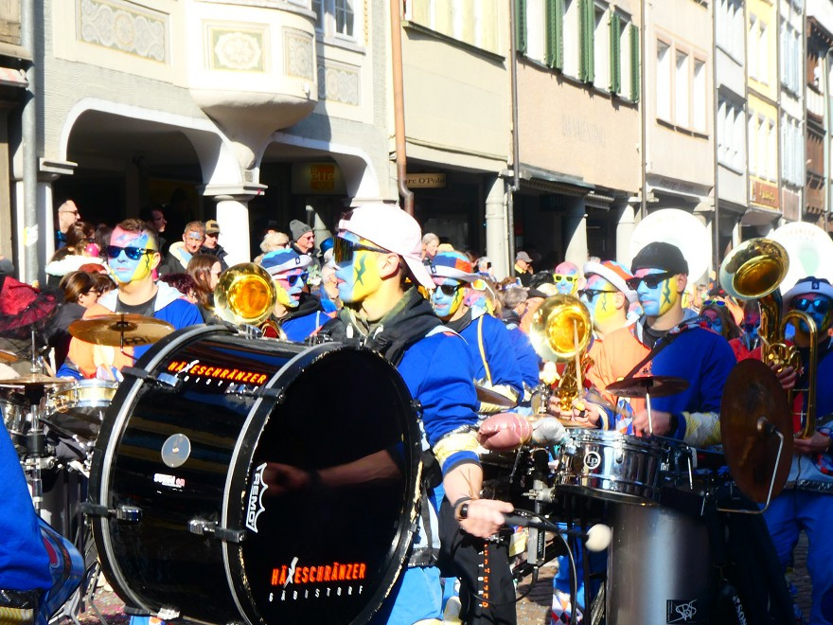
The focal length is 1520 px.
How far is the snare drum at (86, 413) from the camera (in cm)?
625.0
